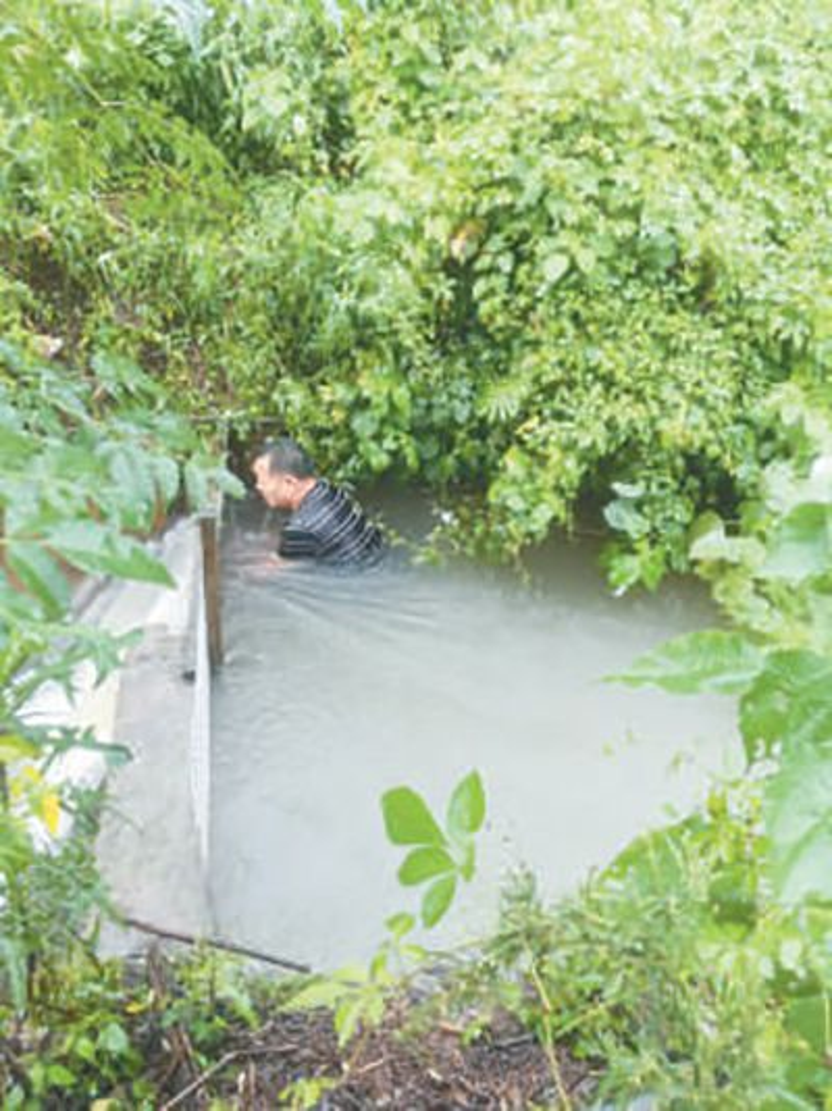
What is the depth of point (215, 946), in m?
1.399
